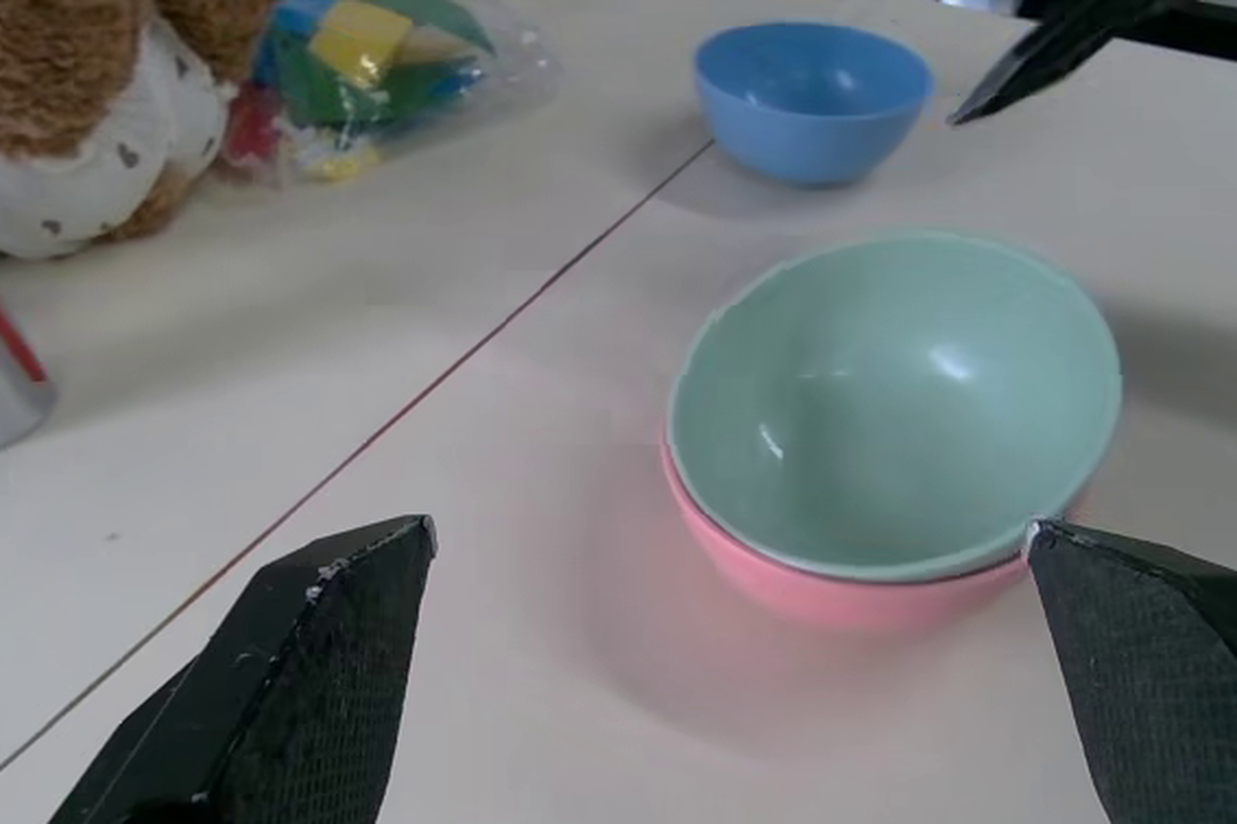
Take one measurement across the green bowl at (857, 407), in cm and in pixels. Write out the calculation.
Physical size ≈ 12.5 cm
Opposite edges: (670, 407), (1118, 407)
Apparent size = 1118 − 670 = 448 px
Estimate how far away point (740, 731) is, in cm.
23.9
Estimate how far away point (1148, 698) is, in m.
0.077
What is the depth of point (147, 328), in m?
0.357
